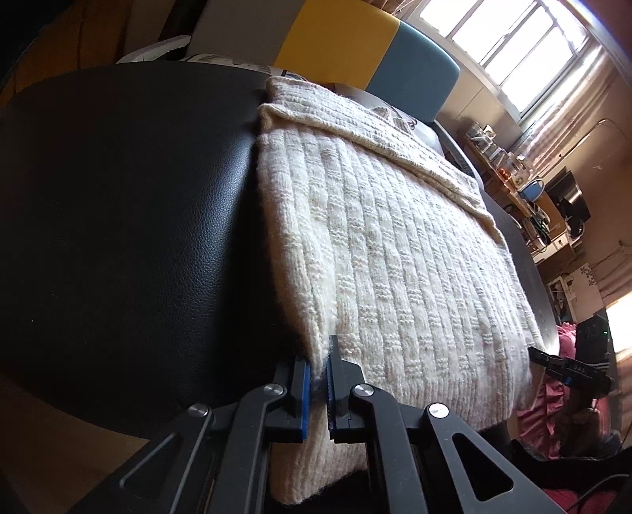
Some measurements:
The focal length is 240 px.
How far off is point 384,379 from point 416,130, in centimeters? No need to be exact. Return JSON. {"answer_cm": 95}
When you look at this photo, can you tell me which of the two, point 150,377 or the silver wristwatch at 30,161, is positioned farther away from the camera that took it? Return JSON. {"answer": null}
